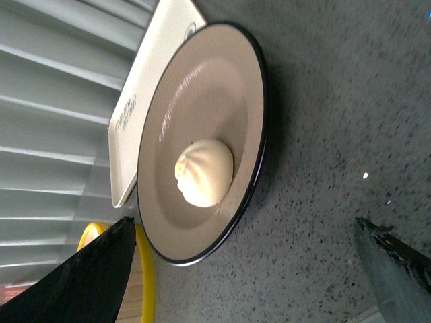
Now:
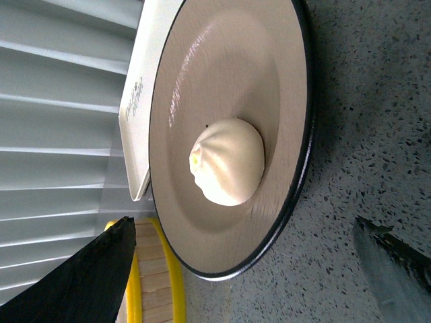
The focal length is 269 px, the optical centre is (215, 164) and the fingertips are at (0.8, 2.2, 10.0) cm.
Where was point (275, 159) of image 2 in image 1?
[239, 171]
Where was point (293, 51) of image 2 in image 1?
[258, 93]
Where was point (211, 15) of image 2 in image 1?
[203, 58]
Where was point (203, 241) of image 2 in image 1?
[179, 236]
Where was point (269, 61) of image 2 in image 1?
[242, 99]
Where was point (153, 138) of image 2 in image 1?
[144, 149]
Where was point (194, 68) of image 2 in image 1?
[185, 96]
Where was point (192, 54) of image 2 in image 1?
[185, 85]
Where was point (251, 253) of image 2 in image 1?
[216, 239]
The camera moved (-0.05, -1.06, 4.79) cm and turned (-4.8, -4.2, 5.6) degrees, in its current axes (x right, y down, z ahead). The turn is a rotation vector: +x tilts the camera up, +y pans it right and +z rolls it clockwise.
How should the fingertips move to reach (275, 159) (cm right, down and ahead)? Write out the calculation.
In image 1: (239, 171)
Lens distortion: small
With the camera's turn undone = (239, 171) rotated by (4.8, 4.2, -5.6) degrees = (259, 145)
Parallax in x = 259 - 275 = -16 px
Pixels from centre = 259 - 215 = 44 px
Depth = (focal length * move right - pixels from centre * move ahead) / parallax = (269 * (-0.05) - 44 * 4.79) / (-16) = (-13.45 - 210.76) / (-16) = -224.21 / (-16) = 14.0 cm
Right of the camera = (x - centre x) * depth / focal length = (275 - 215) * 14.0 / 269 = 3.1 cm
Down from the camera = (y - centre y) * depth / focal length = (159 - 164) * 14.0 / 269 = -0.3 cm
From the fingertips = (right, down, depth) - fingertips = (3.1, -0.3, 14.0) - (0.8, 2.2, 10.0) = (2.3, -2.5, 4.0) cm
If I closed now, would that point be between the fingertips? no
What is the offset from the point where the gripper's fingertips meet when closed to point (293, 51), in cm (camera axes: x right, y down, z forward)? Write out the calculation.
In image 1: (258, 93)
Lens distortion: small, but there's too little parallax to triangulate reliably
Depth by eye: about 12.5 cm
Right of the camera = (x - centre x) * depth / focal length = (293 - 215) * 12.5 / 269 = 3.6 cm
Down from the camera = (y - centre y) * depth / focal length = (51 - 164) * 12.5 / 269 = -5.3 cm
From the fingertips = (right, down, depth) - fingertips = (3.6, -5.3, 12.5) - (0.8, 2.2, 10.0) = (2.8, -7.5, 2.5) cm
If I closed now, would that point be between the fingertips? no
